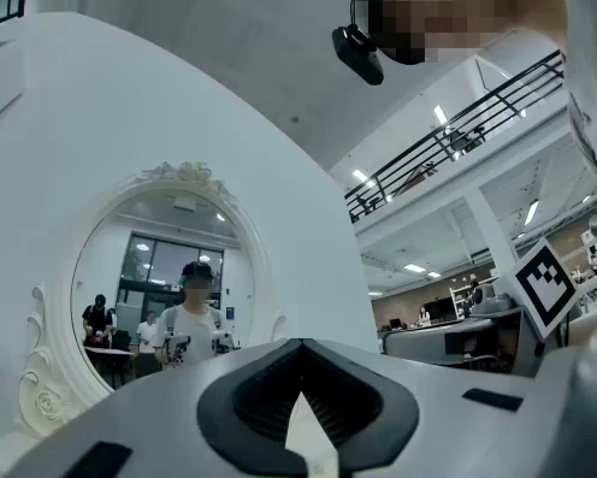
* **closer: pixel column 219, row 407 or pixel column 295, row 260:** Pixel column 219, row 407.
